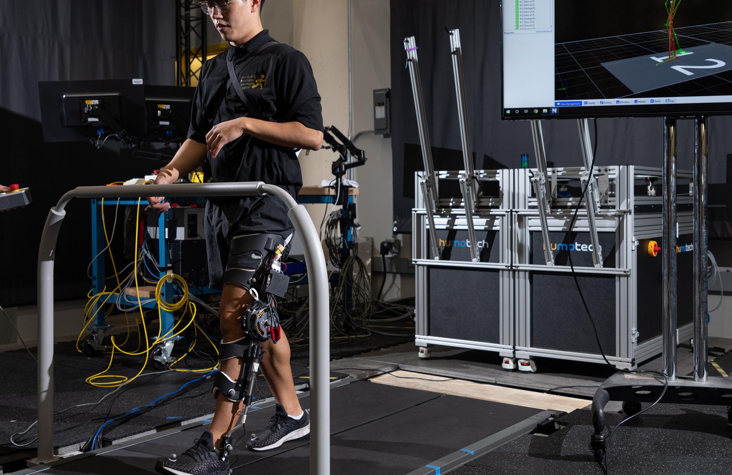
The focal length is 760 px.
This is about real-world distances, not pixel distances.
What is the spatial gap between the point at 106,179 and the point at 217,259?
3.24 meters

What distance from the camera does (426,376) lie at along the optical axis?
372 centimetres

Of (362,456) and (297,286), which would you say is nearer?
(362,456)

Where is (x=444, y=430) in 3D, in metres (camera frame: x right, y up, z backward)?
(0.28, -0.68, -2.72)

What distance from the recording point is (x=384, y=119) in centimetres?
561

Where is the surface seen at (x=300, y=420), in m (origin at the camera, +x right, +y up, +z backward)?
(-0.22, -0.61, -2.60)

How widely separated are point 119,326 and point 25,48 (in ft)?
6.04

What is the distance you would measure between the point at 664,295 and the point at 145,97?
295 cm

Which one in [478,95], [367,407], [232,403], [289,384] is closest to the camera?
[232,403]

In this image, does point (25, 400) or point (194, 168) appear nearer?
point (194, 168)

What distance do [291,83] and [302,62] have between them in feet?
0.26

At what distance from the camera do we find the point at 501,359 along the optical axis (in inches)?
156

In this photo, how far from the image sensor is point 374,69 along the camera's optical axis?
18.8 ft

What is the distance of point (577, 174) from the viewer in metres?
3.65

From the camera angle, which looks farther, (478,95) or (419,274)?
(478,95)

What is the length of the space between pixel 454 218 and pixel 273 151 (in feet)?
6.38

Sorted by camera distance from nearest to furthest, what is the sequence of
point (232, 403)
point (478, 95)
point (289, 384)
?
point (232, 403) < point (289, 384) < point (478, 95)

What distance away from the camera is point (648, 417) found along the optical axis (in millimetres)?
2871

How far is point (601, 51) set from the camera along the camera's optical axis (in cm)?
254

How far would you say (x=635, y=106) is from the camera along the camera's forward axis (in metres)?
2.48

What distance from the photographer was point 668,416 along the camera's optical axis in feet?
9.44

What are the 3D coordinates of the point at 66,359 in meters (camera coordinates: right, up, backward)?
(-1.62, -0.66, -4.17)

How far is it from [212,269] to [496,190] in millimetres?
2962
